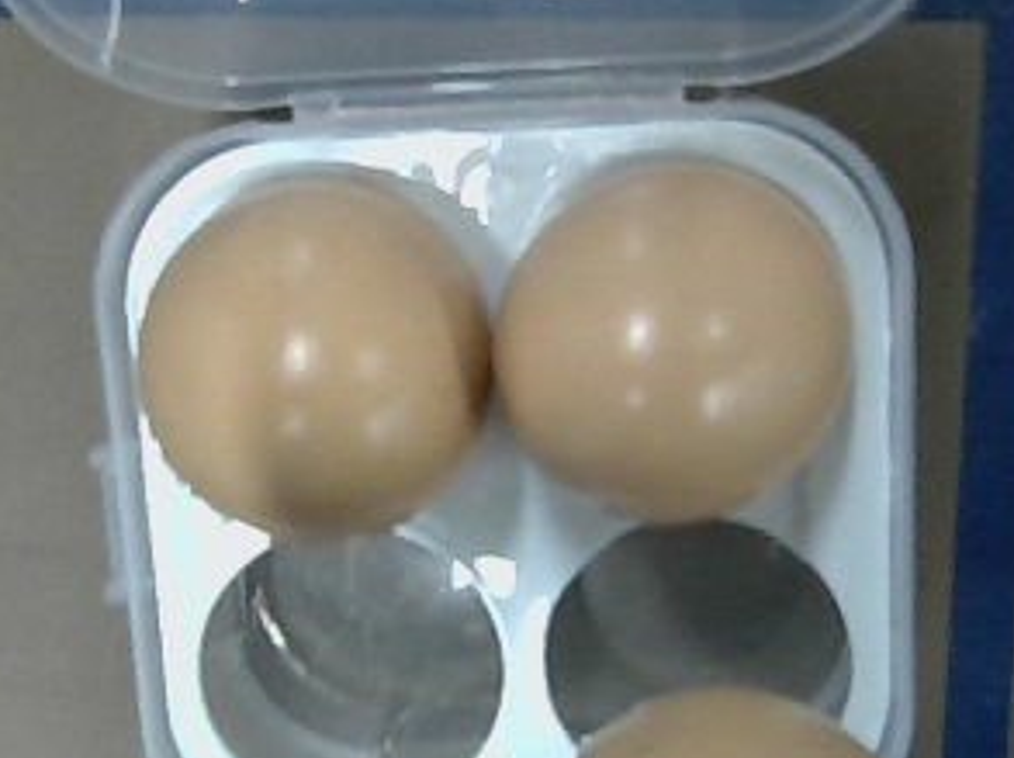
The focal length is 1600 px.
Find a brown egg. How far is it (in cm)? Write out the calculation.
Location: (313, 337)
Edges: (313, 178), (313, 534)
Span in the image = 534 - 178 = 356 px
Physical span ≈ 4.2 cm
Distance from the camera = focal length * physical span / span in the image = 1600 * 4.2 / 356 = 18.9 cm
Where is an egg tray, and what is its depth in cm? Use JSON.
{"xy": [368, 704], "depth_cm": 22.9}
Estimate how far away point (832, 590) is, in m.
0.209
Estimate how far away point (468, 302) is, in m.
0.187
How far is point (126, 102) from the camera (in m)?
0.229
